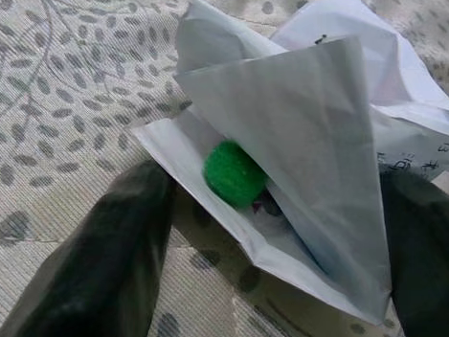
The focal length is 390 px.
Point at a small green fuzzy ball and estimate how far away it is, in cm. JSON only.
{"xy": [234, 171], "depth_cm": 10.0}
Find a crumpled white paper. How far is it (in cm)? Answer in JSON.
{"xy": [314, 128], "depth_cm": 8.1}
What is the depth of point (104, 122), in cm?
10.5
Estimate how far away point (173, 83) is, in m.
0.120
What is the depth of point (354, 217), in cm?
8.5
